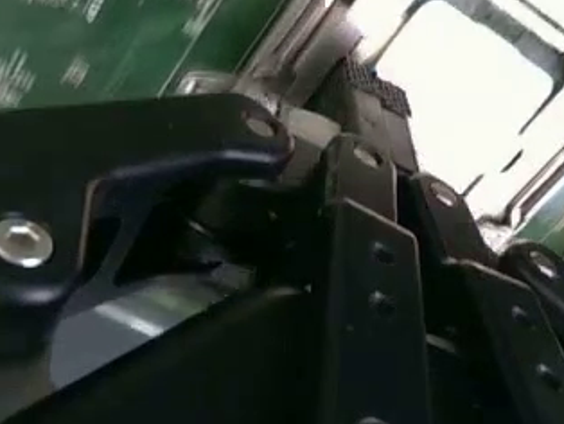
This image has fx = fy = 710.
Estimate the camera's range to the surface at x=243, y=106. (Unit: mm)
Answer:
About 119 millimeters.
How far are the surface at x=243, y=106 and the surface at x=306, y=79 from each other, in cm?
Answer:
It comes to 4.5 centimeters.
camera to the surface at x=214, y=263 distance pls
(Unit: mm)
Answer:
115 millimeters or so.
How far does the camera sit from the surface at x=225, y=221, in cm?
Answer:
Looks like 11.4 centimeters.
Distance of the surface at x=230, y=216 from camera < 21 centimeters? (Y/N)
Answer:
Y.
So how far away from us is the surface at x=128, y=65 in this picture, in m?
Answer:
0.164 meters.
